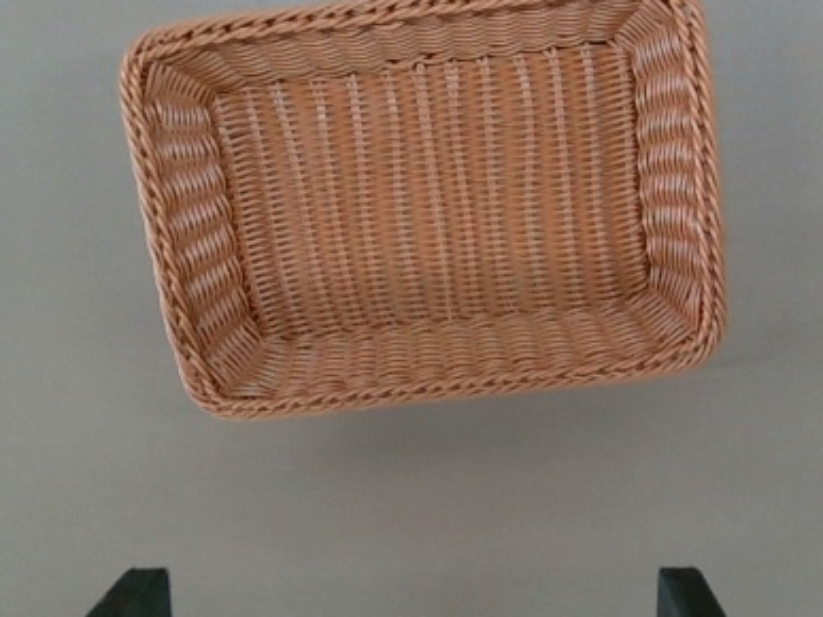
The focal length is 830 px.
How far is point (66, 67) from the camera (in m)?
0.535
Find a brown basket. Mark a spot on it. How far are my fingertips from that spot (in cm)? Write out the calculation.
Where the fingertips would meet: pixel (416, 587), depth ≈ 16.4 cm
Brown basket: pixel (445, 192), depth ≈ 54.7 cm
Ahead = object depth - fingertip depth = 54.7 - 16.4 = 38.3 cm
Right of the fingertips ≈ -0.5 cm
Down from the fingertips ≈ -11.7 cm
Total distance = √(ahead² + right² + down²) = √(38.3² + (-0.5)² + (-11.7)²) = 40.1 cm
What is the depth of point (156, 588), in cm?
14.5
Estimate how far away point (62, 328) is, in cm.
57.1
